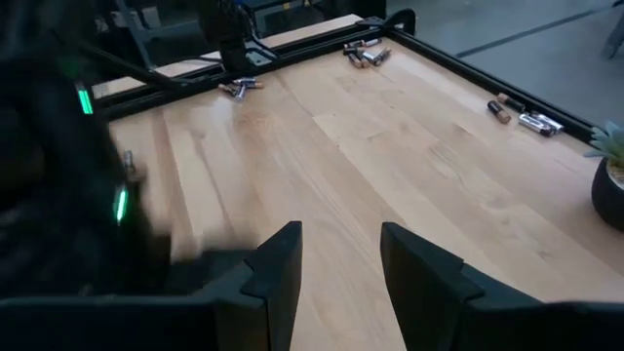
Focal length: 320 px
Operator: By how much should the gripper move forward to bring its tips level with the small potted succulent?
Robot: 20.7 cm
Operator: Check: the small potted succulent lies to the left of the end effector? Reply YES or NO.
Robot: NO
